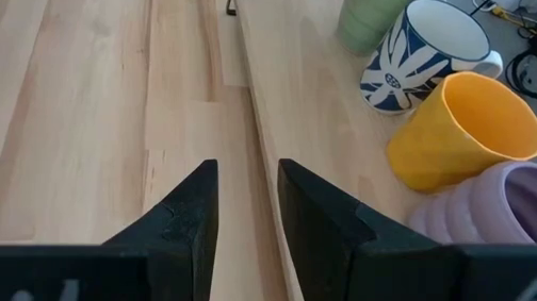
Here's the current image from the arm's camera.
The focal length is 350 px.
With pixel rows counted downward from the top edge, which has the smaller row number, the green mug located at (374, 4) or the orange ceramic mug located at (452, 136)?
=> the green mug
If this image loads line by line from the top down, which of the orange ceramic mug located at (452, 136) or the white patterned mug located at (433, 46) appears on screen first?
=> the white patterned mug
